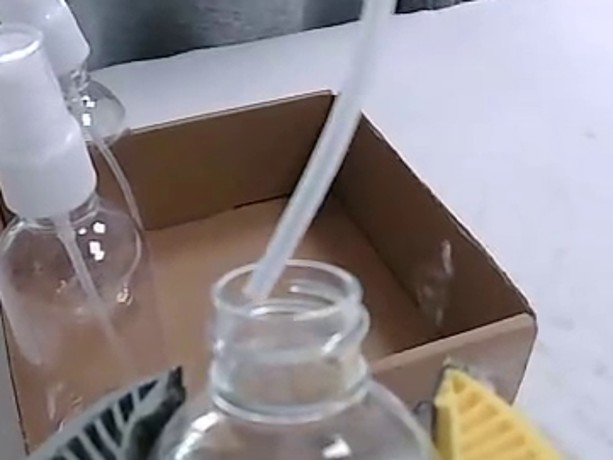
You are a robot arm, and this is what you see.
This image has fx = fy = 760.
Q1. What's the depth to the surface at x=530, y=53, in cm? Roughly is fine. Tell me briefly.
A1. Its depth is about 50 cm.

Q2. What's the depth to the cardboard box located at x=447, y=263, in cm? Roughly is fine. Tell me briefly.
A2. Its depth is about 30 cm.

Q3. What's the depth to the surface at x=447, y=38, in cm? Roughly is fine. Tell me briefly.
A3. Its depth is about 52 cm.

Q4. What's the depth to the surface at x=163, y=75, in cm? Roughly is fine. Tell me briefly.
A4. Its depth is about 50 cm.

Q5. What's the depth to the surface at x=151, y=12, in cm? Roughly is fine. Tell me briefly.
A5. Its depth is about 50 cm.

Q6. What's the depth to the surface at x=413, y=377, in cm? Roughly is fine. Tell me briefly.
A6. Its depth is about 23 cm.

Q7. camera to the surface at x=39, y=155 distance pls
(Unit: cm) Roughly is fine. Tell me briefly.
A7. 20 cm from the camera.

